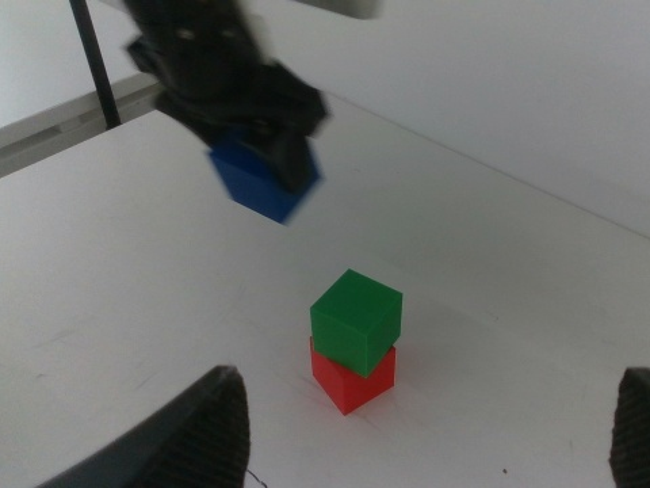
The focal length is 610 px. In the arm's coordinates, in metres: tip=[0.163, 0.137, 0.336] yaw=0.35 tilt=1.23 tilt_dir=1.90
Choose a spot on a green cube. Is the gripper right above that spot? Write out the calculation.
Green cube: at (356, 309)
Going straight down, the gripper lands: below the image
Gap right in the image ≈ -0.025 m
Gap up in the image ≈ 0.242 m
Image right, in the arm's axes = (cos(yaw), sin(yaw)) = (cos(0.35), sin(0.35)) = (0.939, 0.343)
Image up, in the arm's axes = (-sin(yaw), cos(yaw)) = (-0.343, 0.939)
Move = gap right × image right + gap up × image up = -0.025 × (0.939, 0.343) + 0.242 × (-0.343, 0.939) = (-0.106, 0.219) m
New position = tip + move = (0.163, 0.137) + (-0.106, 0.219) = (0.057, 0.356) m
Distance to move = √((-0.106)² + 0.219²) = 0.243 m
Lined up (within 0.02 m)? 0.243 ≥ 0.02, so no
